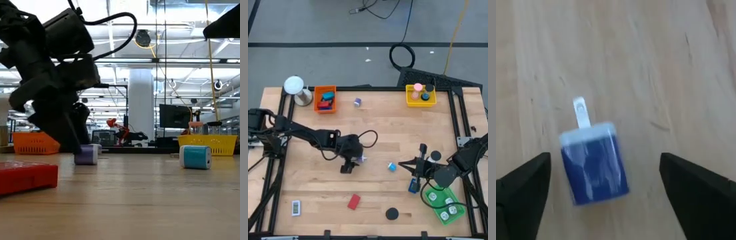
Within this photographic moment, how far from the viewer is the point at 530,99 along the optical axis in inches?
5.03

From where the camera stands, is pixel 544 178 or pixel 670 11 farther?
pixel 670 11

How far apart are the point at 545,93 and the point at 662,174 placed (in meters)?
0.082

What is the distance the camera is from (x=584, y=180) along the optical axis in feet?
0.326

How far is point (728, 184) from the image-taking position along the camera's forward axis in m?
0.078

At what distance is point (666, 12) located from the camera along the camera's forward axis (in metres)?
0.160

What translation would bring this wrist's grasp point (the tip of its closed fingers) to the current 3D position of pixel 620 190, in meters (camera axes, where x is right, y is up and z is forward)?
(0.008, -0.013, -0.007)

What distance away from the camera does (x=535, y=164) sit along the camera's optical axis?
0.085 m

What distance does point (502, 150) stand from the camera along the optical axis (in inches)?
4.61

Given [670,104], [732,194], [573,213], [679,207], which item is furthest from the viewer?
[670,104]

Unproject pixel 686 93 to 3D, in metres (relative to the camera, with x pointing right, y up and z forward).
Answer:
(0.044, 0.017, 0.146)

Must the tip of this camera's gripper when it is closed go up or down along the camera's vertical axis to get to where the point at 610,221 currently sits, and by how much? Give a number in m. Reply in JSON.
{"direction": "down", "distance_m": 0.035}

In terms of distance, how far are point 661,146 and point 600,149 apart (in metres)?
0.046

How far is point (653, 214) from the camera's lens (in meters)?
0.123

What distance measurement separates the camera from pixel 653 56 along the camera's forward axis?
14.9 cm

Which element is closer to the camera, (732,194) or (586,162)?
(732,194)

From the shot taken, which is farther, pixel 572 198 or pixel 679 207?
pixel 572 198

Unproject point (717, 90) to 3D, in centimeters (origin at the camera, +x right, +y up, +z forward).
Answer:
(6.5, 1.9, 15.0)

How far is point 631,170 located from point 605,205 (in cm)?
2.5

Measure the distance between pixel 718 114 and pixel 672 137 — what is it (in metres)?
0.034

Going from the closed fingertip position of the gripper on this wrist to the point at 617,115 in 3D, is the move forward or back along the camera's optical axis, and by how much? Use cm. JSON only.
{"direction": "forward", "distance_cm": 2.5}

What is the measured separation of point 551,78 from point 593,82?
0.027 meters

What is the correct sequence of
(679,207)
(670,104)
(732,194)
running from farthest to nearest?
(670,104)
(679,207)
(732,194)

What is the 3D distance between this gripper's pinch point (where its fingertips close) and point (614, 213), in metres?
0.033

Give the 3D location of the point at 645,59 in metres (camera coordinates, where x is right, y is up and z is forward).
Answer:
(0.019, 0.040, 0.148)

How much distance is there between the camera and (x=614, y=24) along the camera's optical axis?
151 millimetres
